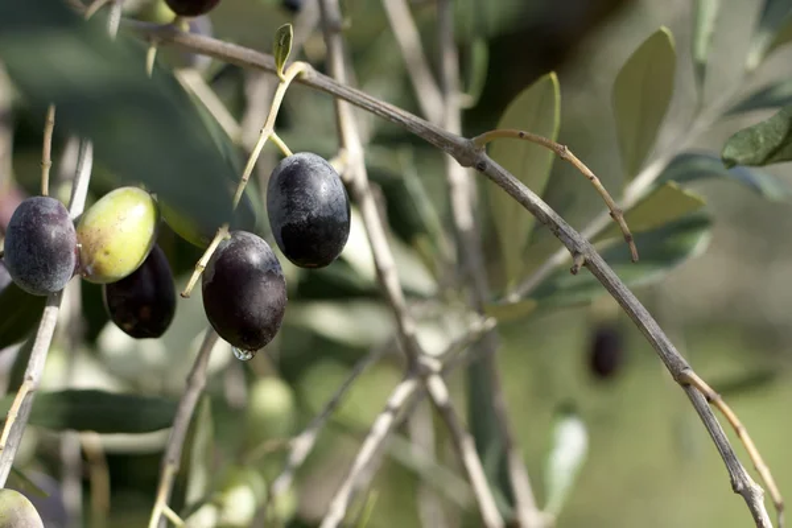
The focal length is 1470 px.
1. Would you say the unripe green olive at pixel (116, 234) or the olive leaf at pixel (524, 165) is farther from the camera?
olive leaf
2. Okay, the olive stem at pixel (268, 126) versus point (194, 174): which one's closer to the camera?
point (194, 174)
3. How far from point (78, 267) is the unripe green olive at pixel (116, 234), in cm? A rough figure will do.
1
4. Could you estimate how much farther point (758, 147) is from the camera than point (302, 207), in cm? A rough figure will do.
4
5. Could you estimate how far the olive at pixel (244, 292) is from the camera, in cm? A rough figure will do.
25
